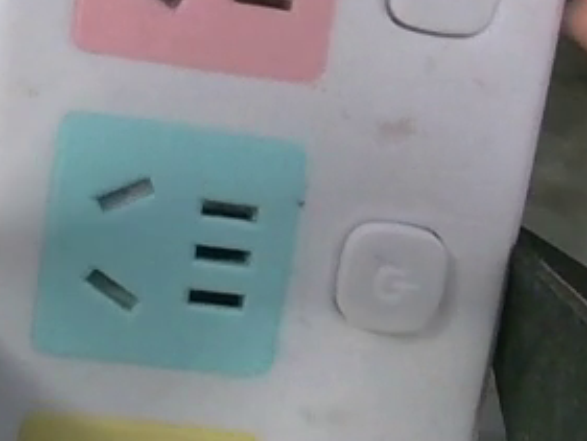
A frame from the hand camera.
### What's the depth to point x=387, y=193 (cm)? Number only.
12.5

### What's the depth to point x=124, y=216 (cm)? Number only.
12.2

### What's the depth to point x=5, y=412 (cm)? Number only.
12.6

### What's the depth to point x=312, y=412 (cm)? Number only.
13.0

### What's the depth to point x=393, y=122 (cm)? Number only.
12.3

### What's the depth to point x=241, y=132 (cm)? Number only.
12.1

